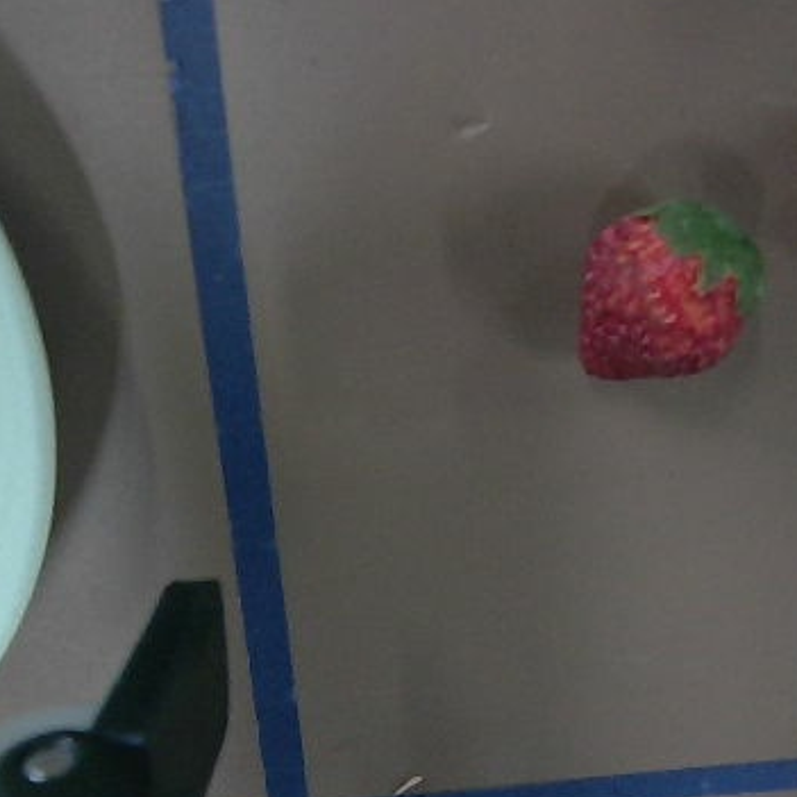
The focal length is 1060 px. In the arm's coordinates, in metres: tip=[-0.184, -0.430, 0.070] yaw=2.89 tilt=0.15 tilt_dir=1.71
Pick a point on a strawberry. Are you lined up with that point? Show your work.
Strawberry: pixel (673, 271)
Where the gripper would land: (490, 426)
Error right in the picture ~ 0.031 m
Error up in the picture ~ 0.040 m
Picture right, in the arm's axes = (cos(yaw), sin(yaw)) = (cos(2.89), sin(2.89)) = (-0.969, 0.249)
Picture up, in the arm's axes = (-sin(yaw), cos(yaw)) = (-0.249, -0.969)
Move = error right * picture right + error up * picture up = 0.031 * (-0.969, 0.249) + 0.040 * (-0.249, -0.969) = (-0.040, -0.031) m
New position = tip + move = (-0.184, -0.430) + (-0.040, -0.031) = (-0.224, -0.461) m
Length of the move = sqrt((-0.040)**2 + (-0.031)**2) = 0.051 m
Lined up (within 0.02 m)? 0.051 >= 0.02, so no
